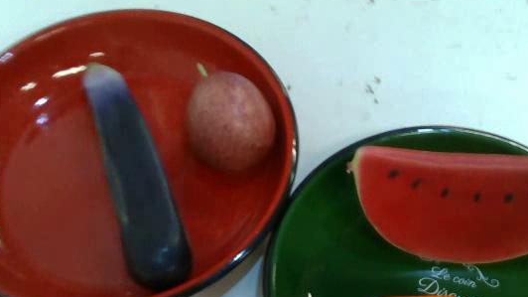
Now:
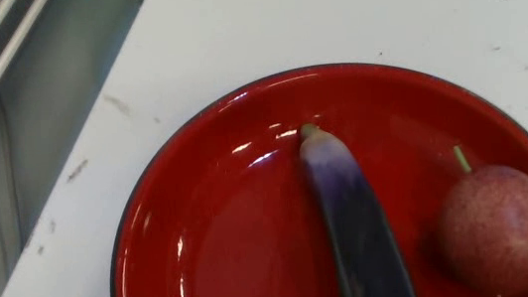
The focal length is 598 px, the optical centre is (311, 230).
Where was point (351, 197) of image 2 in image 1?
[116, 107]
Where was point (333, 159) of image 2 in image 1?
[105, 82]
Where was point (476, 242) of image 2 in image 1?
[203, 125]
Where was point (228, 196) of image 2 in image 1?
[27, 124]
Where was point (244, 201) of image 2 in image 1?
[41, 127]
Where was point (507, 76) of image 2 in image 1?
[256, 16]
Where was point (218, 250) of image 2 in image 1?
[19, 166]
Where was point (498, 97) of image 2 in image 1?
[249, 32]
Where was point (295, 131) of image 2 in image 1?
[82, 69]
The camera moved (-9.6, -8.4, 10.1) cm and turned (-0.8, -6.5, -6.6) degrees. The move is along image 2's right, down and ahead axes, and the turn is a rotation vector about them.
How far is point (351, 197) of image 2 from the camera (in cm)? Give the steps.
Same point in image 1: (116, 107)
Lens distortion: small
With the camera's turn undone = (116, 107) rotated by (0.8, 6.5, 6.6) degrees = (203, 85)
Shift in x = 203 - 351 = -148 px
Pixels from centre = 203 - 311 = -108 px
Depth = (focal length · move right - pixels from centre · move ahead) / shift = (598 · (-9.6) - (-108) · 10.1) / (-148) = (-5740.8 - (-1090.8)) / (-148) = -4650 / (-148) = 31.4 cm
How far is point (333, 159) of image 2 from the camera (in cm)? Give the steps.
Same point in image 1: (105, 82)
Lens distortion: small
With the camera's turn undone = (105, 82) rotated by (0.8, 6.5, 6.6) degrees = (196, 59)
Shift in x = 196 - 333 = -137 px
Pixels from centre = 196 - 311 = -115 px
Depth = (focal length · move right - pixels from centre · move ahead) / shift = (598 · (-9.6) - (-115) · 10.1) / (-137) = (-5740.8 - (-1161.5)) / (-137) = -4579.3 / (-137) = 33.4 cm
